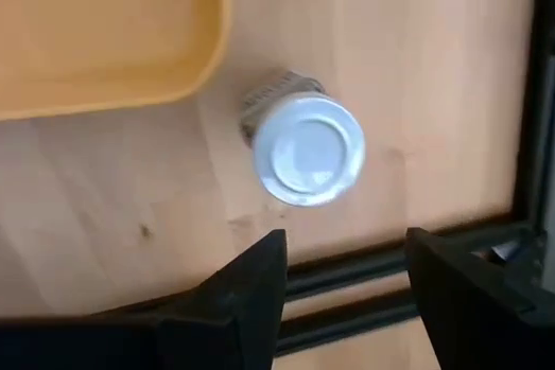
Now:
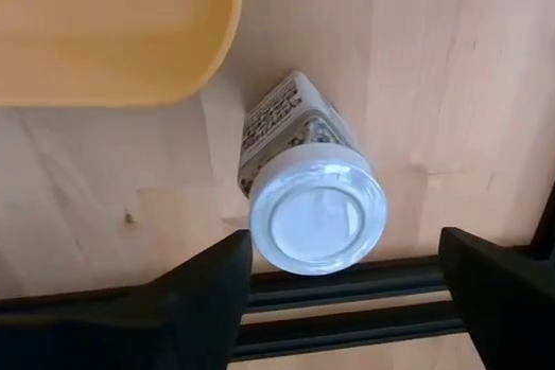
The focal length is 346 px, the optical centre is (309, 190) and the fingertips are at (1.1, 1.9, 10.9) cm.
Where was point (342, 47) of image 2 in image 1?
[315, 44]
